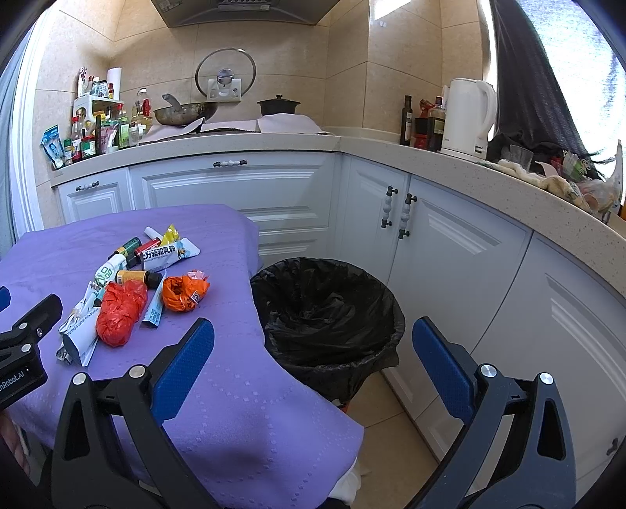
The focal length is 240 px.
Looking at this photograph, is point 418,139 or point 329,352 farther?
point 418,139

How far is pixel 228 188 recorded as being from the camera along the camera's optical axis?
798 mm

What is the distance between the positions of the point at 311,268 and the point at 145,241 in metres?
0.335

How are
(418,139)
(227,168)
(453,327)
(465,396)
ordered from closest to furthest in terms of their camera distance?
(465,396), (453,327), (227,168), (418,139)

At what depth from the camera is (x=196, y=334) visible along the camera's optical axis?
0.309 feet

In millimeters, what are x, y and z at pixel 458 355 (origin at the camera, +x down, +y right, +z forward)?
(39, 55, 74)

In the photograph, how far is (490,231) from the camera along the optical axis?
34.7 cm

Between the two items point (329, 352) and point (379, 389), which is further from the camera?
point (379, 389)

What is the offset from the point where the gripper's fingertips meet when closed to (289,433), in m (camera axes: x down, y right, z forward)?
(0.111, -0.021, 0.027)

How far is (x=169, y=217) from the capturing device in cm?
47.2

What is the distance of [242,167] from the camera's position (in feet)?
2.546

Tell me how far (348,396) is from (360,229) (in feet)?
1.866

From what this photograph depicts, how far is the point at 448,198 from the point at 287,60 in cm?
121.0

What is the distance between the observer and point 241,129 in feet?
2.474

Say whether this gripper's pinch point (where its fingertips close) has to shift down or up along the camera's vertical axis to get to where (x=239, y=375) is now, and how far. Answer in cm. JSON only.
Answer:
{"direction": "down", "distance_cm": 6.5}

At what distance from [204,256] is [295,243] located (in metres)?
0.662

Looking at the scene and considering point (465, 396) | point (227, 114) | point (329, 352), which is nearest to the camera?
point (465, 396)

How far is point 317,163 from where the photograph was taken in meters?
0.850

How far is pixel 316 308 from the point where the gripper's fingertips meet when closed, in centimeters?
38.0

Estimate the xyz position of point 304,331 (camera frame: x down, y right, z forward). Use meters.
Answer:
(0.153, -0.017, 0.457)

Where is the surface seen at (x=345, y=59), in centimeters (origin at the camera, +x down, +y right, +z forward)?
(-95.5, 15.6, 90.3)

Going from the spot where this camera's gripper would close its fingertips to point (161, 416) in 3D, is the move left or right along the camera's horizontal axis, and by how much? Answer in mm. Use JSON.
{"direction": "left", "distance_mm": 52}

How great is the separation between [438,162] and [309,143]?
0.507 metres

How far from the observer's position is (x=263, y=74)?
3.416 feet

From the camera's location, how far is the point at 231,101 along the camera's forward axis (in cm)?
106.7

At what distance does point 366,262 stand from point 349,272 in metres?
0.345

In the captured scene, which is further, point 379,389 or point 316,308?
point 379,389
